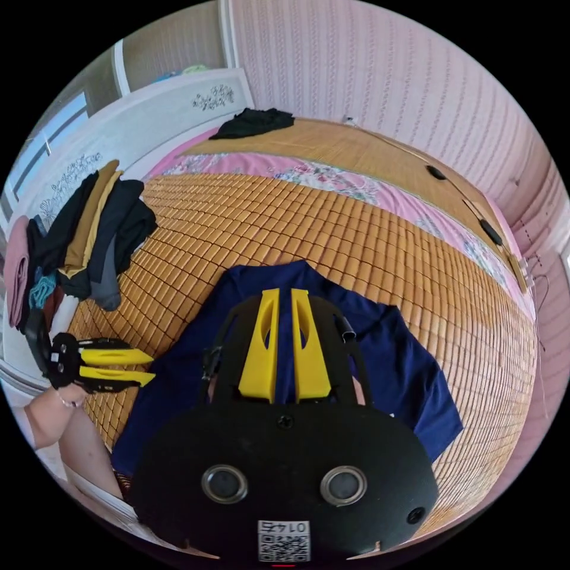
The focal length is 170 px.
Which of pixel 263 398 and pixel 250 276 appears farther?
pixel 250 276

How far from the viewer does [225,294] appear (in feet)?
0.907

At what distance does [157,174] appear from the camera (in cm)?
58.8

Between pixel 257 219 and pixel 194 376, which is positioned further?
pixel 257 219

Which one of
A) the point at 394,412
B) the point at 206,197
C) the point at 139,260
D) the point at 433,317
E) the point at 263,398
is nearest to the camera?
the point at 263,398

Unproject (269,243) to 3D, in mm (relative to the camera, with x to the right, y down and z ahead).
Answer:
(-36, -101, 343)

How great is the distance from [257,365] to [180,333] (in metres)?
0.269

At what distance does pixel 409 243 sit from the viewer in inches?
13.29

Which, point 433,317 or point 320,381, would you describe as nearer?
point 320,381

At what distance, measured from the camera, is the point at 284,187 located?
0.433 meters

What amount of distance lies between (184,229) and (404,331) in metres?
0.540

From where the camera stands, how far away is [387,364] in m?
0.226

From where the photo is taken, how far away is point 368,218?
14.66 inches

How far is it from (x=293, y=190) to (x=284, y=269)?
282 mm

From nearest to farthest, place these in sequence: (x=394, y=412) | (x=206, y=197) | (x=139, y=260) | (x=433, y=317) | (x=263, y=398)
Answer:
(x=263, y=398) → (x=394, y=412) → (x=433, y=317) → (x=139, y=260) → (x=206, y=197)

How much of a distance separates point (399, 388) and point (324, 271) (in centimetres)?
24.8

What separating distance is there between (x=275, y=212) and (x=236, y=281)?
8.47 inches

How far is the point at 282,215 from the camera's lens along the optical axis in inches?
15.07

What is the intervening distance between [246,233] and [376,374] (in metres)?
0.374

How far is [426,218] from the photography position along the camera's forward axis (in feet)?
1.255

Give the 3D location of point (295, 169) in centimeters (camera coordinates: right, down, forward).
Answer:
(3.0, -41.9, 48.7)

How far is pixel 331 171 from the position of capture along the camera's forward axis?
476mm

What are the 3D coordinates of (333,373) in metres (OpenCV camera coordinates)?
(0.020, 0.035, 0.064)
